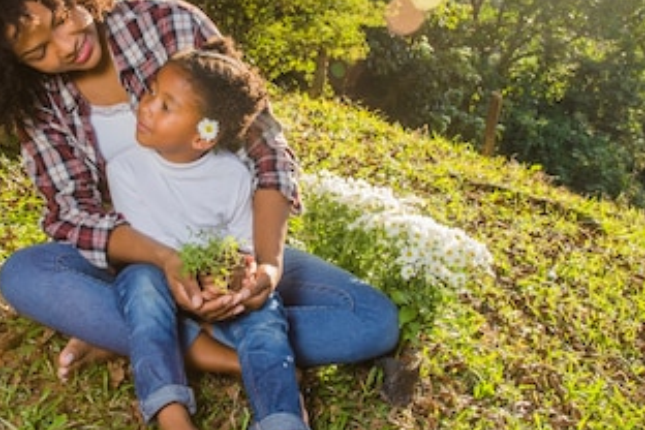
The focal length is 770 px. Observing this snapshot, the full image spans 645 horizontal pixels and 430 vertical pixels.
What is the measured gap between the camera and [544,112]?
23810 mm

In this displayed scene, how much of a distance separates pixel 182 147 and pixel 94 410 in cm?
94

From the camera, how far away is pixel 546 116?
77.7 ft

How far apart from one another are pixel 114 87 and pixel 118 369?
1000 millimetres

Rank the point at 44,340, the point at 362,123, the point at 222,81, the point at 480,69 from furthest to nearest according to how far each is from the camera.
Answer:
1. the point at 480,69
2. the point at 362,123
3. the point at 44,340
4. the point at 222,81

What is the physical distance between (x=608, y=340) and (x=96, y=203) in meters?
2.58

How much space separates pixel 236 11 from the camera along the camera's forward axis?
1169cm

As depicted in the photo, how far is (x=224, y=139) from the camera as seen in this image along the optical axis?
2509 mm

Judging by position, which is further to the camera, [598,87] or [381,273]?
[598,87]

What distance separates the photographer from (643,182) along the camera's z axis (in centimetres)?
2912

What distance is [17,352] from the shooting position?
110 inches

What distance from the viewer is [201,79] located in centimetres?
232

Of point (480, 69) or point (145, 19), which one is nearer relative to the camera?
point (145, 19)

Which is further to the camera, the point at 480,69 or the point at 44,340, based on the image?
the point at 480,69

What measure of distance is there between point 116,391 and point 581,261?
3135 mm

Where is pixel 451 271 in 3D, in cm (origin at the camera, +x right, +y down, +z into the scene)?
(45, 20, 283)

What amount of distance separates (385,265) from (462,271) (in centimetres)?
28

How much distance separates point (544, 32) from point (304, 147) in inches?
736

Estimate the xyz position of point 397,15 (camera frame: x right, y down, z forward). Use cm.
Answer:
(186, -498, 1928)

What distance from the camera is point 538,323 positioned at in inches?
155

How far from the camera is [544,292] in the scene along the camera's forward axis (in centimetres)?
427

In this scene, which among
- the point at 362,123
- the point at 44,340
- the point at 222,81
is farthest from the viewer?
the point at 362,123

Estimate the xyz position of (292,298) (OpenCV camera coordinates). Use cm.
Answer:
(-11, 29, 273)
